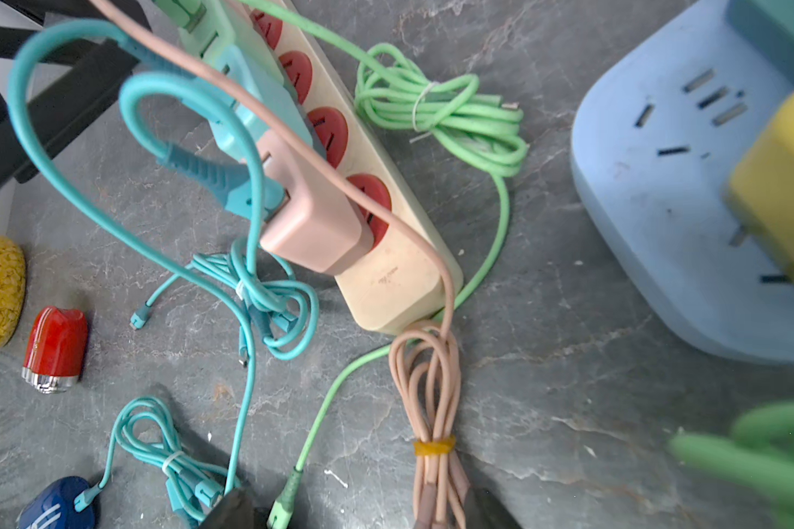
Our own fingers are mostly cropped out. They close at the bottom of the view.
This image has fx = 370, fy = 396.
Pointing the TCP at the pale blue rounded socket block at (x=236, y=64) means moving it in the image up.
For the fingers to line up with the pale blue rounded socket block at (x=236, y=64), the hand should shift 1.9 inches left.
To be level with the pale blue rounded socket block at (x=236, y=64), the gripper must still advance 4.2 inches.
